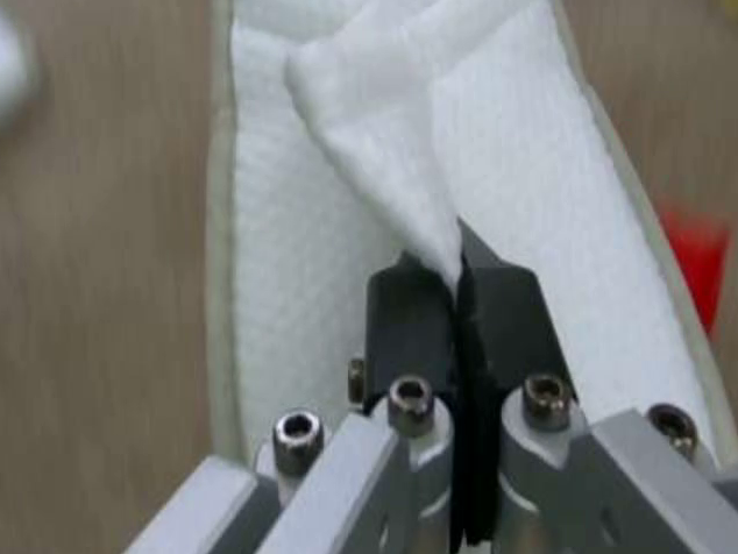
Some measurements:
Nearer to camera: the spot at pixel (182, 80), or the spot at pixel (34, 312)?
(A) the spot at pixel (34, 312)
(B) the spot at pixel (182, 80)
(A)
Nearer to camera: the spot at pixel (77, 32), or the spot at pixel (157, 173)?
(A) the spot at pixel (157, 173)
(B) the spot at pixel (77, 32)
(A)
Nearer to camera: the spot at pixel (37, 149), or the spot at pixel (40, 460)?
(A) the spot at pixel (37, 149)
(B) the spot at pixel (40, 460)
(B)
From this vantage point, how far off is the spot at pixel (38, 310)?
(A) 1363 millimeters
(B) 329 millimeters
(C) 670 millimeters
(B)
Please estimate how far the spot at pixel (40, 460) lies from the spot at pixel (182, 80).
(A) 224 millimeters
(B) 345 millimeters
(A)
